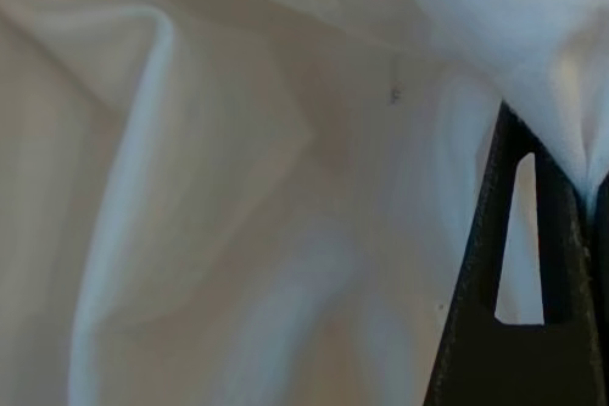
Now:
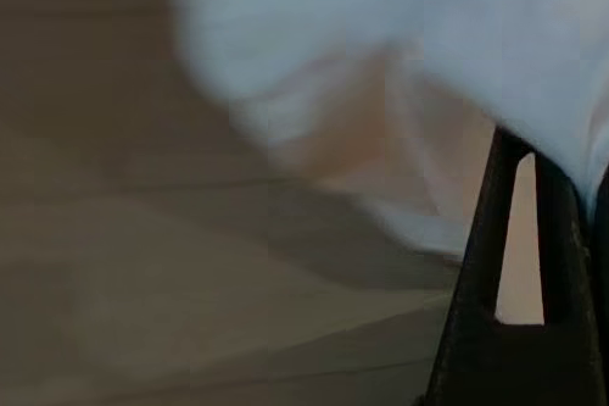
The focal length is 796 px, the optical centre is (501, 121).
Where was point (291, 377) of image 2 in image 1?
out of view
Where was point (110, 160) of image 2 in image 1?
out of view
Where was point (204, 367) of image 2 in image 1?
out of view
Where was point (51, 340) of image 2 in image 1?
out of view
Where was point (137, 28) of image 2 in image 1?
out of view
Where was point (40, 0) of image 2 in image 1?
out of view
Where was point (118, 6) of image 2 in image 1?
out of view
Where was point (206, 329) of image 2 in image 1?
out of view
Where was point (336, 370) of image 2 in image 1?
out of view
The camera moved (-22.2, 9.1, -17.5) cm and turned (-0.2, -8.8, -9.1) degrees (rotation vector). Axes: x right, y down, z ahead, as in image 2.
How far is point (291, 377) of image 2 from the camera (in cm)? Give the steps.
Same point in image 1: out of view, so can't triangulate
Depth ~ 82.9 cm
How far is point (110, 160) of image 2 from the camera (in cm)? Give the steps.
Same point in image 1: out of view, so can't triangulate
Depth ~ 85.1 cm
